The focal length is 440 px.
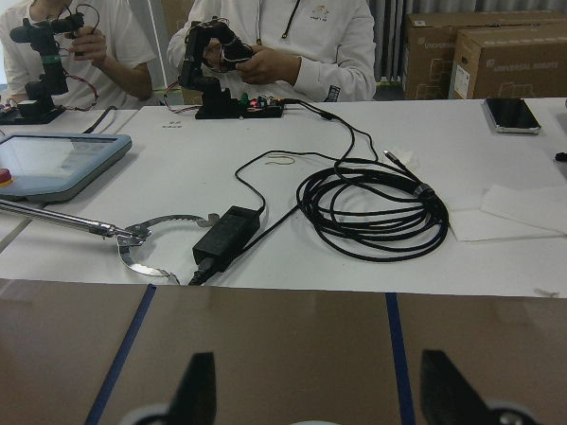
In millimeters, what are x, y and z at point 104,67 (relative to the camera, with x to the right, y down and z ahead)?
(-509, -413, 1251)

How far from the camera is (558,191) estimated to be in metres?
0.662

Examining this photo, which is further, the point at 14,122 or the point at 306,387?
the point at 14,122

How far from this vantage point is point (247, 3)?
4.061 feet

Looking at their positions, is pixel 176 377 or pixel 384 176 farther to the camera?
pixel 384 176

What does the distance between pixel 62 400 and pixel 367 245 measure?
0.391 m

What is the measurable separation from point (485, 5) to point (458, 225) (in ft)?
9.167

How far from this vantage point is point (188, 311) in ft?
1.374

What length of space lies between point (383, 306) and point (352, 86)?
930 mm

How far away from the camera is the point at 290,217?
2.175 feet

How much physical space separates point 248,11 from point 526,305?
110.8 centimetres

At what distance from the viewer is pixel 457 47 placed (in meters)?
2.472

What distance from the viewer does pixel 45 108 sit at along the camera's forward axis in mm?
1052

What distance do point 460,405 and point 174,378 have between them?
0.963ft

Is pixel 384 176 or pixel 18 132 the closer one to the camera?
pixel 384 176

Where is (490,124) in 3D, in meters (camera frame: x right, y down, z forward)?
(0.412, -0.175, 0.873)

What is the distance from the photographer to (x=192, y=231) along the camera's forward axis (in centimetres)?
64.8

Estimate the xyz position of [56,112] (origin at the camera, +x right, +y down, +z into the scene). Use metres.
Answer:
(-0.551, -0.244, 1.067)

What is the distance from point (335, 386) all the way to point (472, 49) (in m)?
2.372

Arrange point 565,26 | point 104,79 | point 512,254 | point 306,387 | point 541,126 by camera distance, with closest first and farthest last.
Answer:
1. point 306,387
2. point 512,254
3. point 541,126
4. point 104,79
5. point 565,26

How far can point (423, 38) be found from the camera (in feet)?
8.531

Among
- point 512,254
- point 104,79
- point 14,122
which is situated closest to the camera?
point 512,254

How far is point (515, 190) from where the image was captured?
67.4 cm
